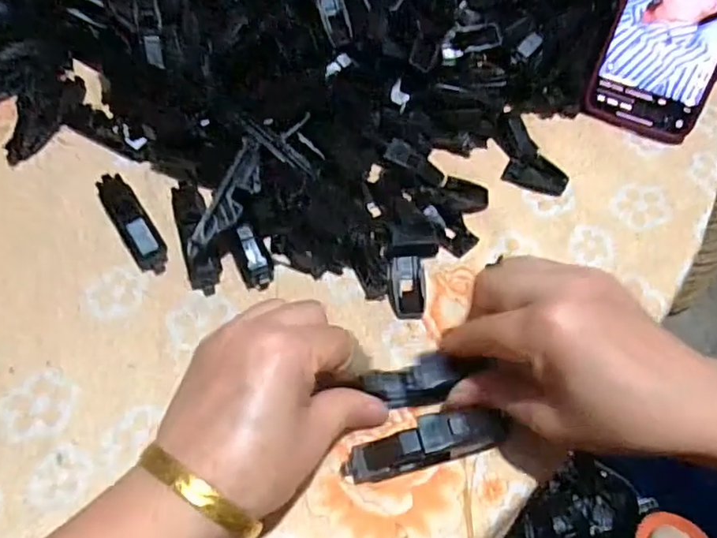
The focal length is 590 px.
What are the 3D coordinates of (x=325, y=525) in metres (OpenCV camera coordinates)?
(-0.015, 0.119, 0.276)

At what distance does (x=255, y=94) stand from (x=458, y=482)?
27.2 centimetres

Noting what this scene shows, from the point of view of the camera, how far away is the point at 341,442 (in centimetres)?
29.4

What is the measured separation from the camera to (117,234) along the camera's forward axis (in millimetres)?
374

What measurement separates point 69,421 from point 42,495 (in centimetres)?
3.5

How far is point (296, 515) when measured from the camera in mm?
279

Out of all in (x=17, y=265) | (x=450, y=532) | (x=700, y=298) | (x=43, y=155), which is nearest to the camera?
(x=450, y=532)

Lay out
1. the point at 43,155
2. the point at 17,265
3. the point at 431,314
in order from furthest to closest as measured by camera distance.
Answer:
the point at 43,155 → the point at 17,265 → the point at 431,314

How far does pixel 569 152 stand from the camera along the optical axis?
0.388m

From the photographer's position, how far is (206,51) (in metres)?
0.412

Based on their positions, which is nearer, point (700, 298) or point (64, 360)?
point (64, 360)

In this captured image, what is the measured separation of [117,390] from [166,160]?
15.5cm

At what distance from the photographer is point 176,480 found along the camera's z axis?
21.9 cm

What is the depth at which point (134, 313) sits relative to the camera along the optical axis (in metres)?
0.345

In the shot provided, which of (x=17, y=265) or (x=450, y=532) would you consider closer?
(x=450, y=532)

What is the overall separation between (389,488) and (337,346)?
75 mm

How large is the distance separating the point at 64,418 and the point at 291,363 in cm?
14.3

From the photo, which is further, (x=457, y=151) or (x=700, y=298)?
(x=700, y=298)

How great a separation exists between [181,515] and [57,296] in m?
0.187

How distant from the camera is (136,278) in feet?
1.175

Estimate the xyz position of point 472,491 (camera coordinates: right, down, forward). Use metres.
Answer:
(0.054, 0.106, 0.278)

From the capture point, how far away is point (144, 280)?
356mm

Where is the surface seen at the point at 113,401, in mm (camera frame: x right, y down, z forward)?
(-125, 68, 314)
